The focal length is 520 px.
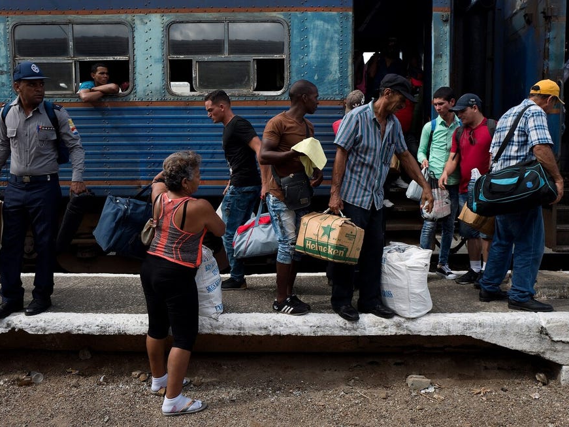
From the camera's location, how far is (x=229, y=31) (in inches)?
221

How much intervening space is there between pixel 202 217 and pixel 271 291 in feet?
4.86

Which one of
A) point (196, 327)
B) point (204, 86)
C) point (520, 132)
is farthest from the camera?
point (204, 86)

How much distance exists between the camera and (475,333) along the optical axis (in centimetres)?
357

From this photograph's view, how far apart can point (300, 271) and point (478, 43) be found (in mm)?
3671

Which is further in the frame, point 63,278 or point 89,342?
point 63,278

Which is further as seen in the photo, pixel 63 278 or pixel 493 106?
pixel 493 106

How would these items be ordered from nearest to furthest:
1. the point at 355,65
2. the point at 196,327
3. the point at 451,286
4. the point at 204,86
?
the point at 196,327, the point at 451,286, the point at 204,86, the point at 355,65

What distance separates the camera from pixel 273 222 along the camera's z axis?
3876 mm

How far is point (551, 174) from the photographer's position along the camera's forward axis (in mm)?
3679

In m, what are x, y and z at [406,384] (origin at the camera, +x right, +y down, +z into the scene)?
(0.84, 1.18, 3.60)

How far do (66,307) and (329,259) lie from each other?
6.81 ft

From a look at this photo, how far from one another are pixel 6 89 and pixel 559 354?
235 inches

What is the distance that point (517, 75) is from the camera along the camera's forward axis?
20.1ft

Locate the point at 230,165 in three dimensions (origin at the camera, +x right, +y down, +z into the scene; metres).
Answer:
(-0.45, -0.41, 4.38)

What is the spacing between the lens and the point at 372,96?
656 centimetres

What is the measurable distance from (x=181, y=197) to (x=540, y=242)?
265cm

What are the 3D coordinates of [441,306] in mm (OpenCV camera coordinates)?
(1195, 704, 3952)

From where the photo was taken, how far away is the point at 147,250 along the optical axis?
3.27m

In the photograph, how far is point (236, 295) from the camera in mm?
4244

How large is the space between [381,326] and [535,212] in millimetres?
1440

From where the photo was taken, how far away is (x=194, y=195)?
5.90m

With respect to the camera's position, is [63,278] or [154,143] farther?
[154,143]
